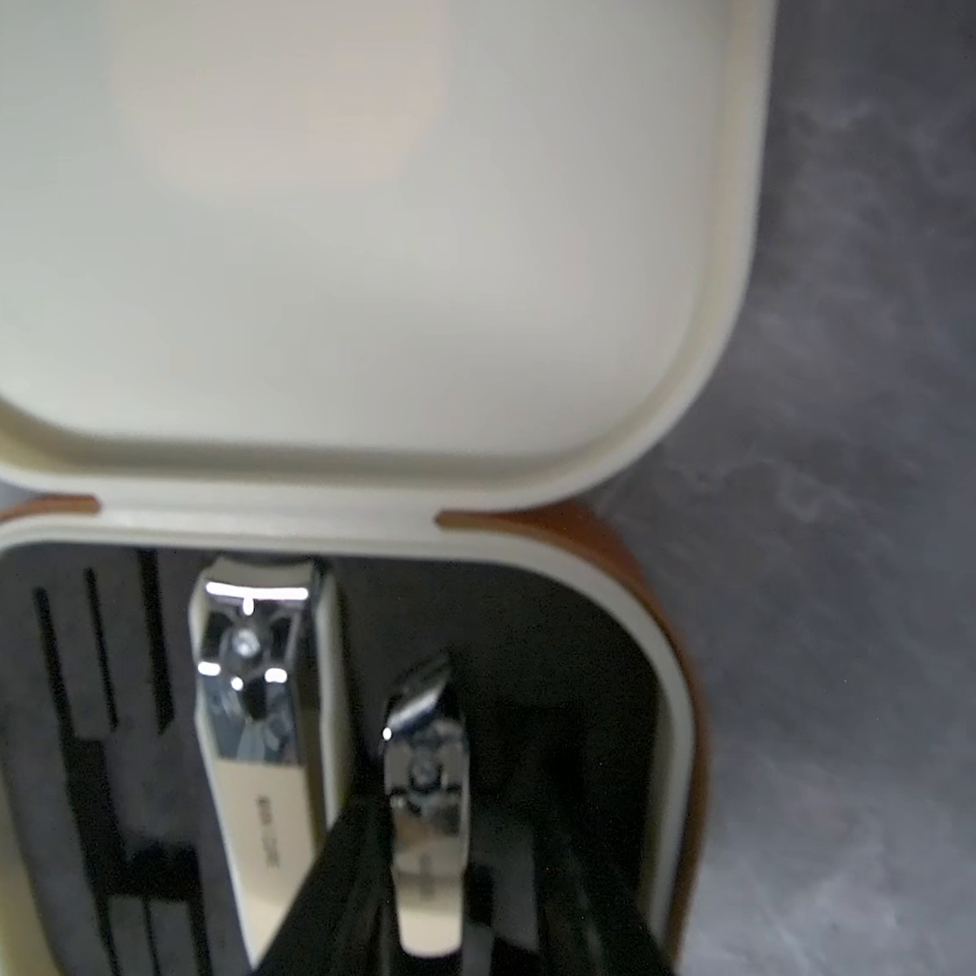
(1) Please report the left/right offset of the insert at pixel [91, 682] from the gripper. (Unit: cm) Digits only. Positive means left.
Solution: 5.0
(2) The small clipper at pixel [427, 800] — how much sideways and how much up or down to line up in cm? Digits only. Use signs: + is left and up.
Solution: (0.1, 1.0)
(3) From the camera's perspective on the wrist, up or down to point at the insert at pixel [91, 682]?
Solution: up
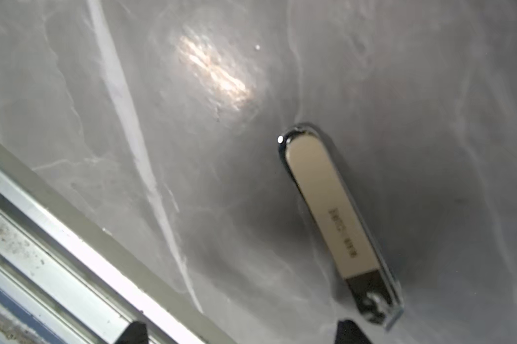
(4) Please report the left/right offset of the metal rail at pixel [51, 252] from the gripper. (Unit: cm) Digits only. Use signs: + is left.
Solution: 6.9
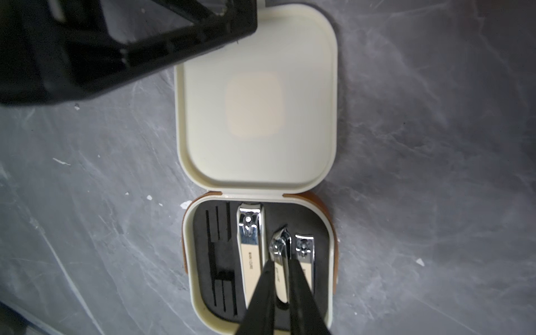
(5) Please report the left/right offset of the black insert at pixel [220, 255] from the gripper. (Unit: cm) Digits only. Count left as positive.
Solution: 3.9
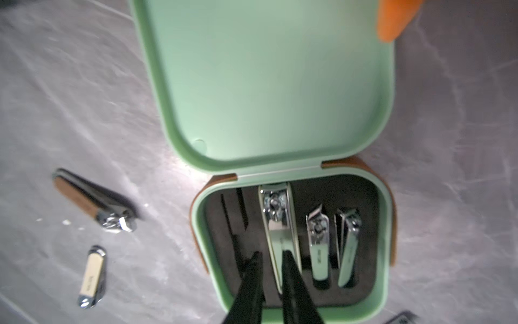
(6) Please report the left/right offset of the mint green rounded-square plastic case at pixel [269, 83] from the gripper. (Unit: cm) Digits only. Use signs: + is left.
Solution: -0.3
